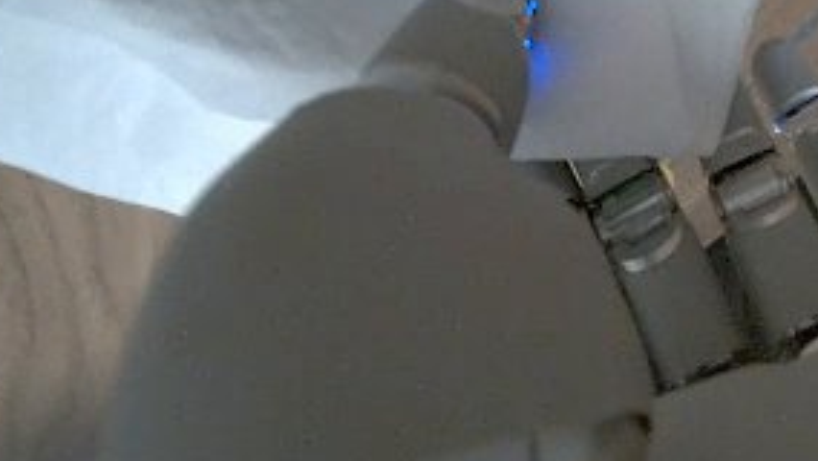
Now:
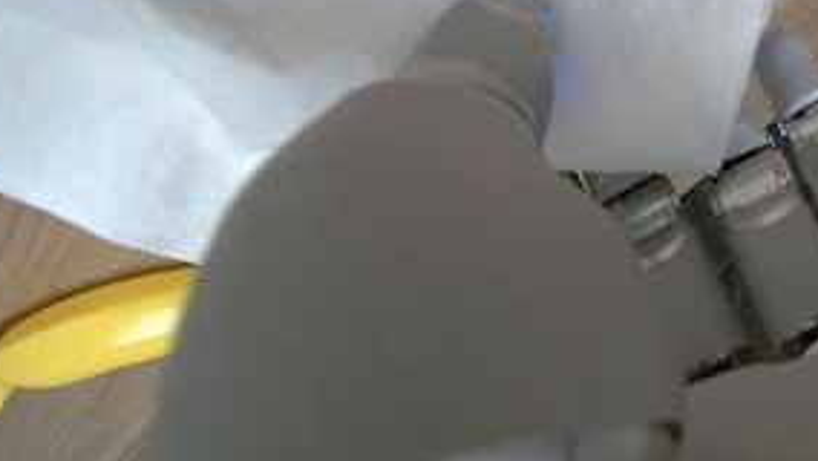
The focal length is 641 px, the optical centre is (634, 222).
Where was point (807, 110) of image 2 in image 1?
moved
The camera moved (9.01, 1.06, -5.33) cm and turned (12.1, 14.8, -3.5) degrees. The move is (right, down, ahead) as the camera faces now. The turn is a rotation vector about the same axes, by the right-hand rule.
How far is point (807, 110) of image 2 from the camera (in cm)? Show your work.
Match in image 1: it moved, so can't triangulate
Estimated depth ≈ 13.8 cm
